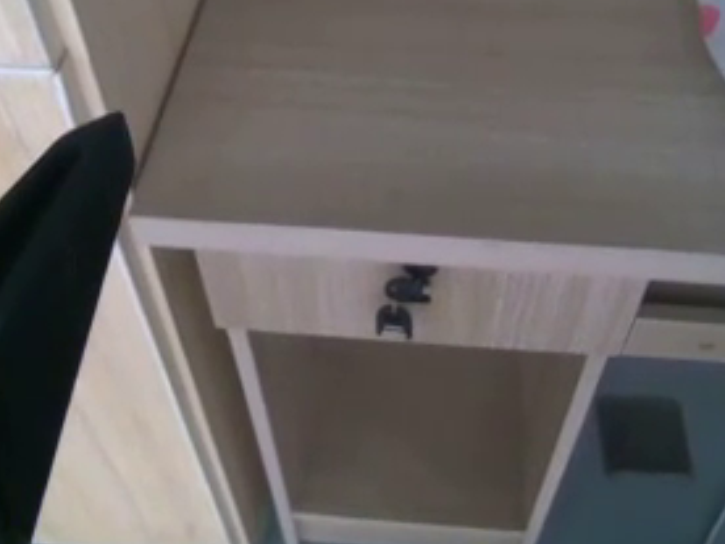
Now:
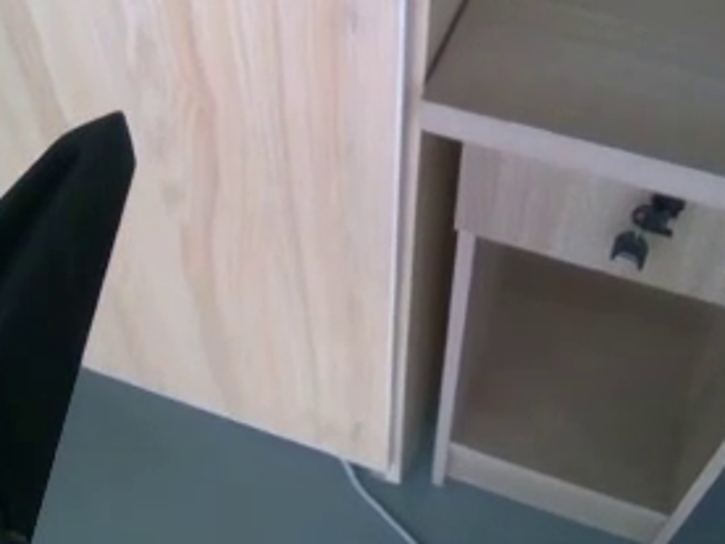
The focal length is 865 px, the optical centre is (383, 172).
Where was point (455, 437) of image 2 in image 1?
[298, 508]
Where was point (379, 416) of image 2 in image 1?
[206, 513]
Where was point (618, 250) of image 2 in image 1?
[382, 324]
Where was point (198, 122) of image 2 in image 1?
out of view
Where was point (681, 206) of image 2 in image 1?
[433, 272]
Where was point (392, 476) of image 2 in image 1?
out of view
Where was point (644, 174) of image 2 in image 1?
[387, 250]
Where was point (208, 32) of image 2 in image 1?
out of view
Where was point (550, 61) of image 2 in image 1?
[270, 138]
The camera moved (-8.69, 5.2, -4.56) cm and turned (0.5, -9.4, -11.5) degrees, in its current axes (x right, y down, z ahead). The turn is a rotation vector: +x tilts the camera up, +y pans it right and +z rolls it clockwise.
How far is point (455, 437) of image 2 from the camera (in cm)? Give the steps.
Match in image 1: (298, 508)
Lens distortion: small
Without the rotation = (298, 508) rotated by (-0.5, 9.4, 11.5) degrees = (374, 504)
Shift in x = 374 − 455 = -81 px
Pixels from centre = 374 − 383 = -9 px
Depth = (focal length × move right − pixels from centre × move ahead) / shift = (865 × (-8.69) − (-9) × (-4.56)) / (-81) = (-7516.85 − 41.04) / (-81) = -7557.89 / (-81) = 93.3 cm
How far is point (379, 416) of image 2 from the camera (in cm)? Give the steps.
Match in image 1: (206, 513)
Lens distortion: small
Without the rotation = (206, 513) rotated by (-0.5, 9.4, 11.5) degrees = (286, 486)
Shift in x = 286 − 379 = -93 px
Pixels from centre = 286 − 383 = -97 px
Depth = (focal length × move right − pixels from centre × move ahead) / shift = (865 × (-8.69) − (-97) × (-4.56)) / (-93) = (-7516.85 − 442.32) / (-93) = -7959.17 / (-93) = 85.6 cm
